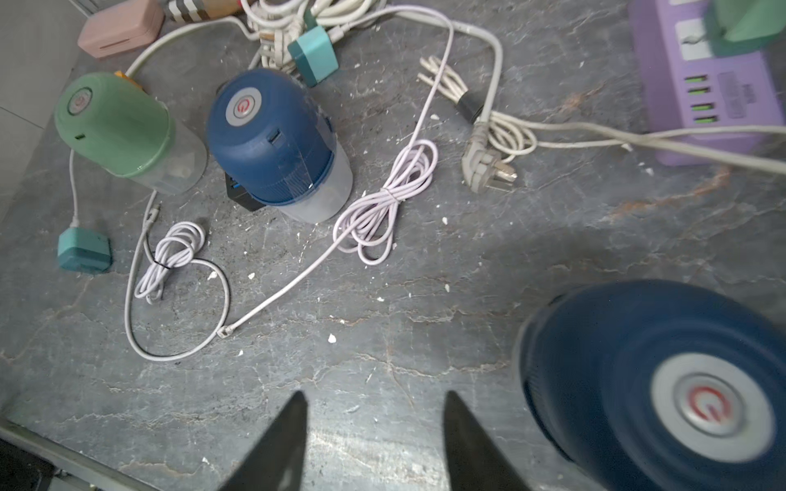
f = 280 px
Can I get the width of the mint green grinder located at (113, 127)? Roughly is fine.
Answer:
It's about 9 cm across.
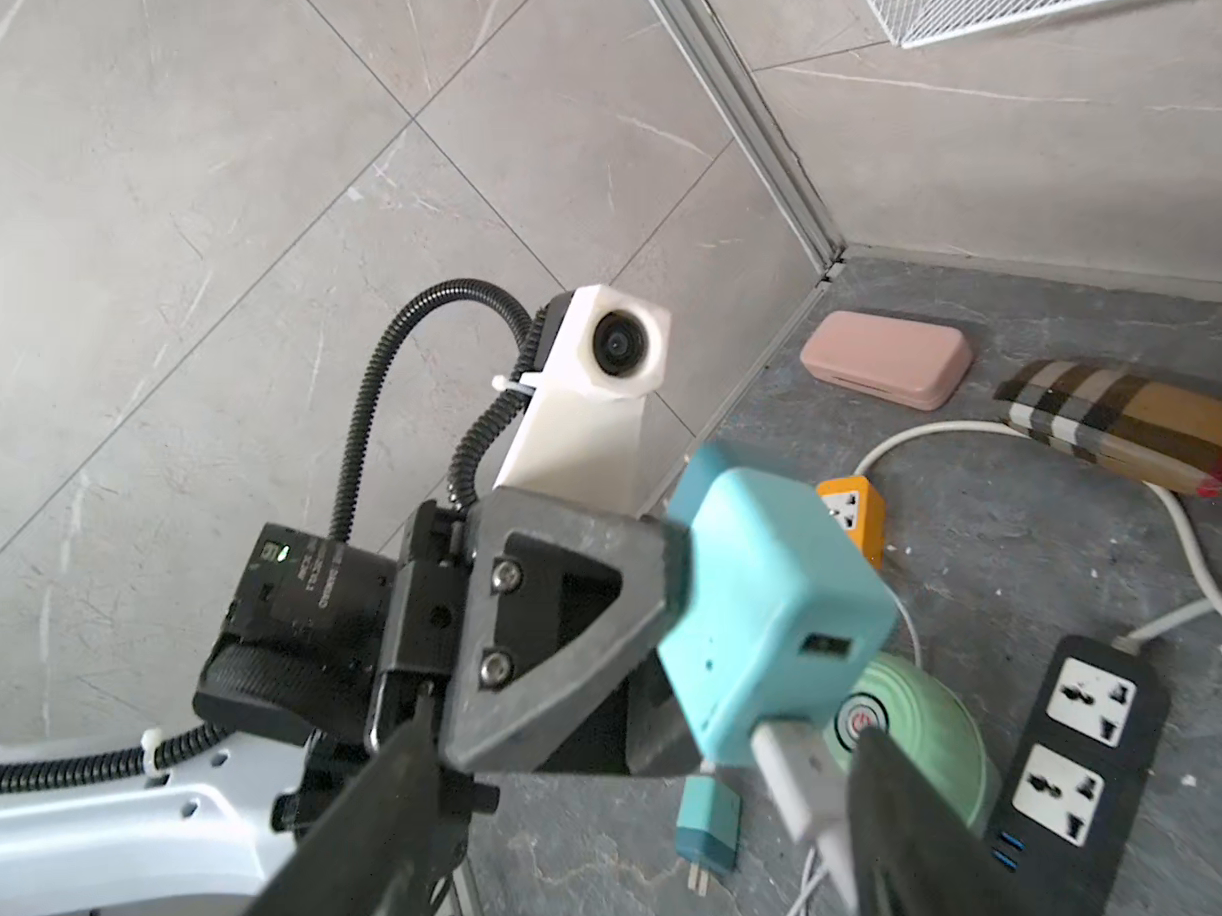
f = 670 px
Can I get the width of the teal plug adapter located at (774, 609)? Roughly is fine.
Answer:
It's about 4 cm across.
